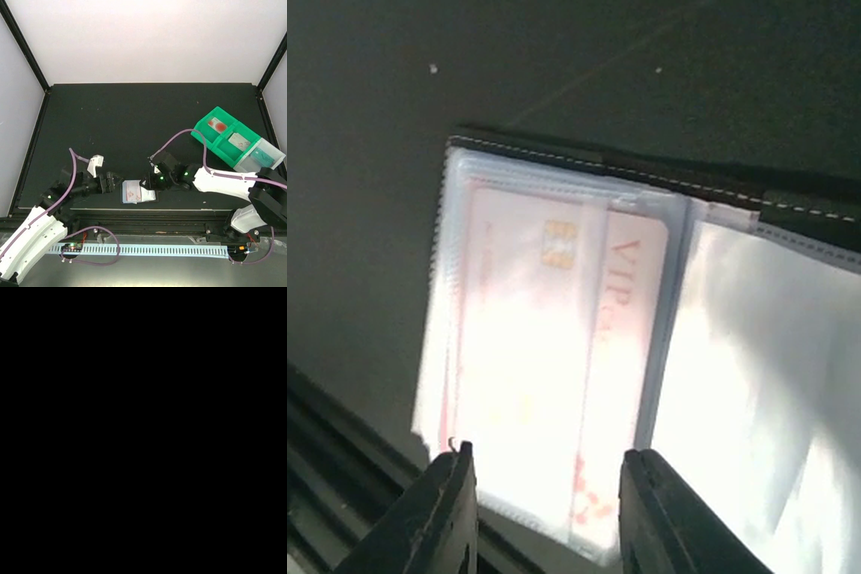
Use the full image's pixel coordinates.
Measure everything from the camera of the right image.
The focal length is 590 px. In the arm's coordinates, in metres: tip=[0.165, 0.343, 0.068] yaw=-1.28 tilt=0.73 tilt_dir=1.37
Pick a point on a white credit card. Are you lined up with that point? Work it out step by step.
White credit card: at (552, 350)
Spot straight below the gripper: (675, 403)
Error right in the image ~ -0.033 m
Error up in the image ~ 0.008 m
Image right, in the arm's axes = (cos(yaw), sin(yaw)) = (cos(-1.28), sin(-1.28)) = (0.287, -0.958)
Image up, in the arm's axes = (-sin(yaw), cos(yaw)) = (0.958, 0.287)
Move = error right * image right + error up * image up = -0.033 * (0.287, -0.958) + 0.008 * (0.958, 0.287) = (-0.002, 0.034) m
Target = tip + move = (0.165, 0.343) + (-0.002, 0.034) = (0.163, 0.377) m
Distance to move = sqrt((-0.002)**2 + 0.034**2) = 0.034 m
Lined up (within 0.02 m)? 0.034 >= 0.02, so no
